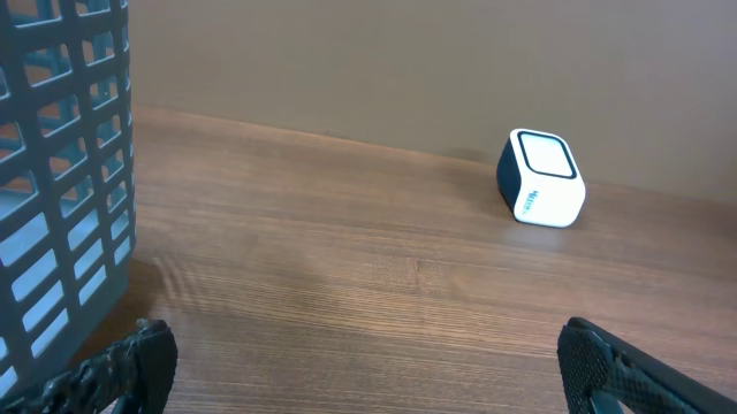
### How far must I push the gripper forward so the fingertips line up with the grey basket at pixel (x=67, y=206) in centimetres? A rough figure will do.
About 11 cm along the axis.

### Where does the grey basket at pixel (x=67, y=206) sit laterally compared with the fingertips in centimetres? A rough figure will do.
That's 16 cm to the left.

